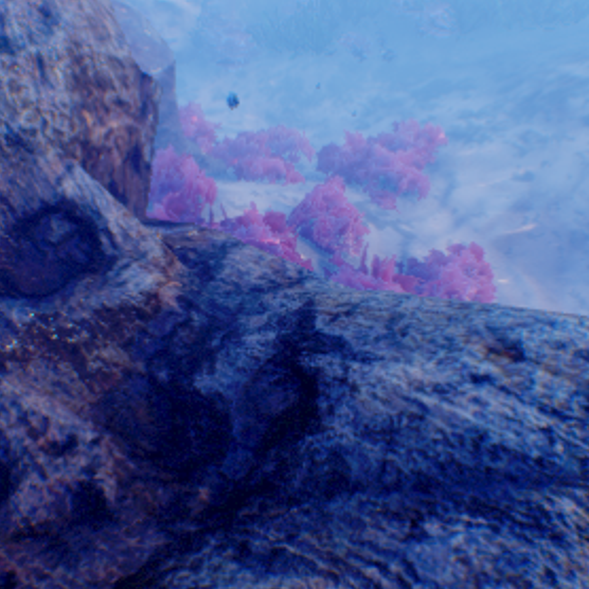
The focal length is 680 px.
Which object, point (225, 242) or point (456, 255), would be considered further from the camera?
point (456, 255)

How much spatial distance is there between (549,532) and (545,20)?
19644mm

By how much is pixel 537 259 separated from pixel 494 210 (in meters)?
1.36

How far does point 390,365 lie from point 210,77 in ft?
58.4

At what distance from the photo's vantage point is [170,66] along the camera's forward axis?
11020 mm

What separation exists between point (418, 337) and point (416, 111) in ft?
45.0

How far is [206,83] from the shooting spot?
19434 millimetres

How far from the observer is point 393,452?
10.7 feet

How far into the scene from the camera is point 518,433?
119 inches

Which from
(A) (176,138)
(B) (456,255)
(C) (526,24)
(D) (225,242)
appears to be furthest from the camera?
(C) (526,24)

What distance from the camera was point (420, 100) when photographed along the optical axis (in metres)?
16.6

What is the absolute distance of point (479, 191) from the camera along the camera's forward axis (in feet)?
38.9

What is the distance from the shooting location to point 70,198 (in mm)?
4443

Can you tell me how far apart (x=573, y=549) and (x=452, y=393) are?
32.1 inches

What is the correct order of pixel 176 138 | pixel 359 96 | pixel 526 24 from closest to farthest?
1. pixel 176 138
2. pixel 359 96
3. pixel 526 24

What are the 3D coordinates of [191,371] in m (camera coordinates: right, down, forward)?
(-0.60, 0.45, 4.00)

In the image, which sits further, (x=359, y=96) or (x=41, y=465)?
(x=359, y=96)

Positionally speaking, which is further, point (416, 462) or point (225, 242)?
point (225, 242)

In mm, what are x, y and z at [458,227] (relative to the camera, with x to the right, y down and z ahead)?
(2709, -1115, 11157)

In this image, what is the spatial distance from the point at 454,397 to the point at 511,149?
10.6 metres

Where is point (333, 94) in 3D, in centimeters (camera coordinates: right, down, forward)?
(106, -543, 1818)

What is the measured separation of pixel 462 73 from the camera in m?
17.4

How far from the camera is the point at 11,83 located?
4487 mm
